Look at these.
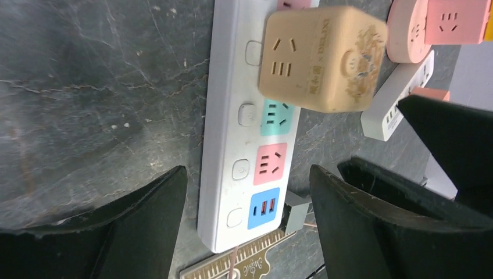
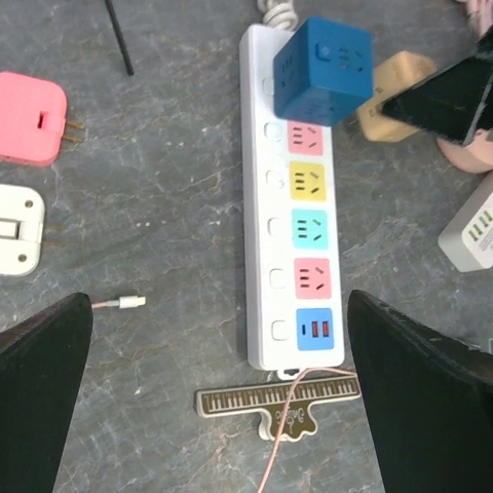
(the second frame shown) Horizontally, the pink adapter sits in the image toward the left.
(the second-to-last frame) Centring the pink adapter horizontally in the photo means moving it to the left.
